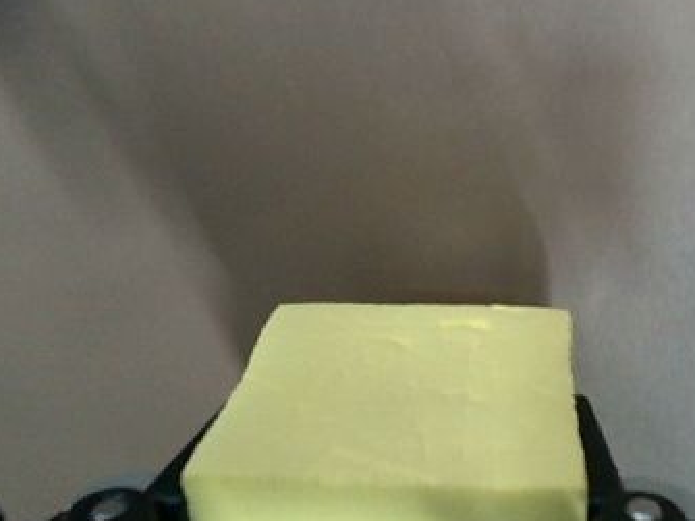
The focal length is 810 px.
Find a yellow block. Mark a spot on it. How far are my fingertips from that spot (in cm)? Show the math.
Where the fingertips would meet: pixel (408, 458), depth ≈ 16.4 cm
Yellow block: pixel (384, 482), depth ≈ 11.9 cm
Ahead = object depth - fingertip depth = 11.9 - 16.4 = -4.5 cm
Right of the fingertips ≈ -0.1 cm
Down from the fingertips ≈ -1.3 cm
Straight-line distance = sqrt(ahead^2 + right^2 + down^2) = sqrt((-4.5)^2 + (-0.1)^2 + (-1.3)^2) = 4.7 cm
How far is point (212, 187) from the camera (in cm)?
18.7
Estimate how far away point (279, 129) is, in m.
0.18
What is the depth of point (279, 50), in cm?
17.6
